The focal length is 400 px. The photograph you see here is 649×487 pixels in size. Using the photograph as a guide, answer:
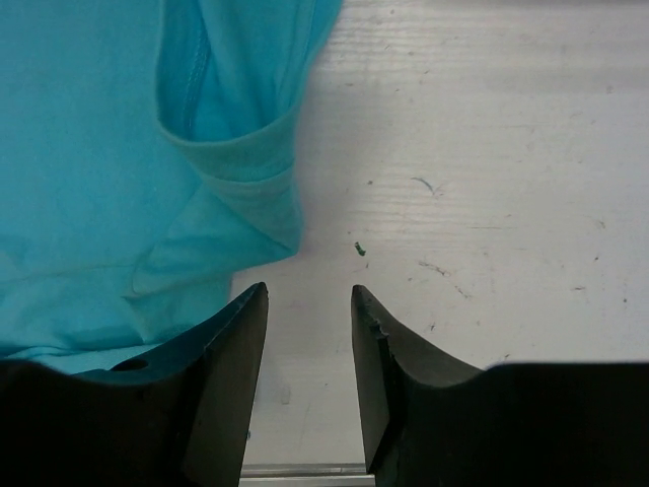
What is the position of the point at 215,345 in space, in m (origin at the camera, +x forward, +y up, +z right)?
(0.089, -0.022, -0.025)

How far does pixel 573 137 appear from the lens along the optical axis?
0.185 m

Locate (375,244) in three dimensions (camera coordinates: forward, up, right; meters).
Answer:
(0.203, 0.003, 0.026)

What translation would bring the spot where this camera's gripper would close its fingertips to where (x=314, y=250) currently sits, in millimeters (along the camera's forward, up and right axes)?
(53, 16, 1)

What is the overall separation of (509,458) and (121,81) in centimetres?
19.3

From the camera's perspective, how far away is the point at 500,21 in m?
0.166

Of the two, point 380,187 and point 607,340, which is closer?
point 380,187

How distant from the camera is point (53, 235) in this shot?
19.3 cm

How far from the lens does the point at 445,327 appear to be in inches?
8.77

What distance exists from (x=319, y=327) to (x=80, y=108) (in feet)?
0.511

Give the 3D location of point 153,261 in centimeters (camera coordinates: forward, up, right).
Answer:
(18.7, -0.6, -8.1)

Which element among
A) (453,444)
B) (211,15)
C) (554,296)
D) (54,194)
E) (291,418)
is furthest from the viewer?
(291,418)

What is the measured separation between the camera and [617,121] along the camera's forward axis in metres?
0.183

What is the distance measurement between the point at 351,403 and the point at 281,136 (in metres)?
0.174

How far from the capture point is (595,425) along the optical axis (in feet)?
0.105

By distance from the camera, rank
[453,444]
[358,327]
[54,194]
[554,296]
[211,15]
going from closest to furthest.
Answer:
[453,444]
[358,327]
[211,15]
[54,194]
[554,296]

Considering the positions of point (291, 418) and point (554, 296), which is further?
point (291, 418)

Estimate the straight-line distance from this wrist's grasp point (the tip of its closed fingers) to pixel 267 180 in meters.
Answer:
0.044

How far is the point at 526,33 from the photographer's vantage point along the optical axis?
0.168 m

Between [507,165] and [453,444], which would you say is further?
[507,165]

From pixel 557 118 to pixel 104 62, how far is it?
0.663 ft

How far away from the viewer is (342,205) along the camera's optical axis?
194 millimetres

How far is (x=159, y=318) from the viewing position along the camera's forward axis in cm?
20.5

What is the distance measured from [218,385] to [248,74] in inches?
4.95

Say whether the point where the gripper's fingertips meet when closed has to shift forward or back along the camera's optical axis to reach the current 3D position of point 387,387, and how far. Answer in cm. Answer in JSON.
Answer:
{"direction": "back", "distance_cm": 7.6}

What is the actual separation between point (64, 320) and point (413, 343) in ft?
0.646

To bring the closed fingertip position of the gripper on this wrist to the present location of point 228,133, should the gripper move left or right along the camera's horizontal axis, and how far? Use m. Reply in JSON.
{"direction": "left", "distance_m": 0.033}
